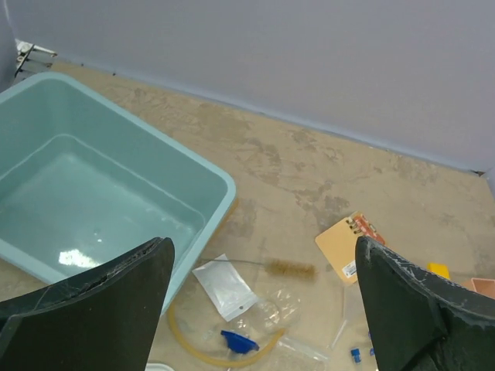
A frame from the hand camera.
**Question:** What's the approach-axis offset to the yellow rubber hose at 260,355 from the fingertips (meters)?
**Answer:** About 0.06 m, forward only.

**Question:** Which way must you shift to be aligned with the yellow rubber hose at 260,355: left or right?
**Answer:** Left, that's it.

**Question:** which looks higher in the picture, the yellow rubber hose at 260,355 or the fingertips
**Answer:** In the picture, the fingertips appear higher than the yellow rubber hose at 260,355.

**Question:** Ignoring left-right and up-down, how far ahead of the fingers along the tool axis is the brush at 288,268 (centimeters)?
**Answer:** Around 20 cm forward.

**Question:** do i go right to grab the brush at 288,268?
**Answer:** Yep

